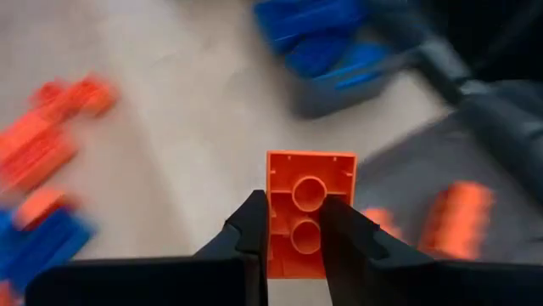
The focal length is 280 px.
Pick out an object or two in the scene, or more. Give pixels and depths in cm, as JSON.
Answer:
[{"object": "orange-red brick", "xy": [309, 212], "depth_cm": 10.0}]

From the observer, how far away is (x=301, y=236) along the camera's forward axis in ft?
0.33

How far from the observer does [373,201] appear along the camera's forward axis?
0.27 metres

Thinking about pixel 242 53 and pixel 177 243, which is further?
pixel 242 53

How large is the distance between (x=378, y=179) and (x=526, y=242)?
139 millimetres

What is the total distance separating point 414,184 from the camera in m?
0.27

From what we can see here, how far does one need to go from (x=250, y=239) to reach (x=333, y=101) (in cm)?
23.5

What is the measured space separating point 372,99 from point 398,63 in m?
0.06

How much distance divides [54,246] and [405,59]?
359 mm

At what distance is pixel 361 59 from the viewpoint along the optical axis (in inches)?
11.74

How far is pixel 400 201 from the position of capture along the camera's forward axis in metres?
0.27

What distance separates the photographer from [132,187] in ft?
0.90

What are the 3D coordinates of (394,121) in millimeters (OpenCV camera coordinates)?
(131, -35, 299)

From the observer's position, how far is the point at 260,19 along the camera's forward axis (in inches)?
12.27

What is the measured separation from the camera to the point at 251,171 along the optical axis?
280 mm

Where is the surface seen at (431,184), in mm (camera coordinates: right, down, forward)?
(156, 31, 271)

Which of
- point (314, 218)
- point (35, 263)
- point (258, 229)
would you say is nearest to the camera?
point (258, 229)

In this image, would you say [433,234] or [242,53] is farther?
[242,53]
